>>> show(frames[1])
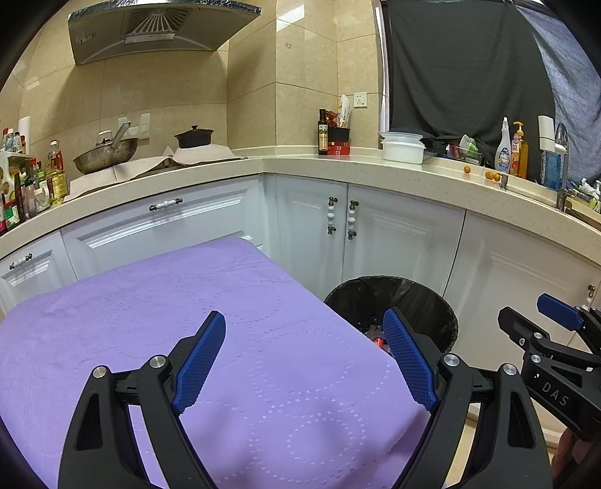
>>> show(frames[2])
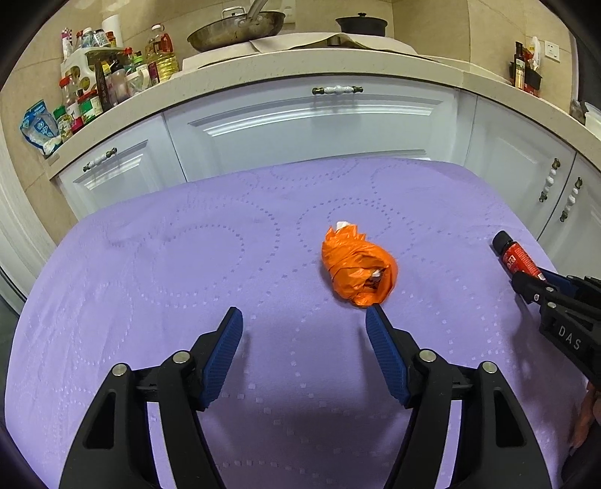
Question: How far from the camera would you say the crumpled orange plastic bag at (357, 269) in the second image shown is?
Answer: About 132 millimetres

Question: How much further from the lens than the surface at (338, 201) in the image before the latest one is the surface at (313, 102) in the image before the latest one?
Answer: About 327 millimetres

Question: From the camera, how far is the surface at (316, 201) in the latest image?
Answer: About 235 millimetres

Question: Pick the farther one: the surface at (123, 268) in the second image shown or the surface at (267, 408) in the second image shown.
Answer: The surface at (123, 268) in the second image shown

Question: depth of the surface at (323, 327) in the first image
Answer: About 283 millimetres

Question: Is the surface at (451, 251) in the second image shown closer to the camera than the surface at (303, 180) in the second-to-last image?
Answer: Yes

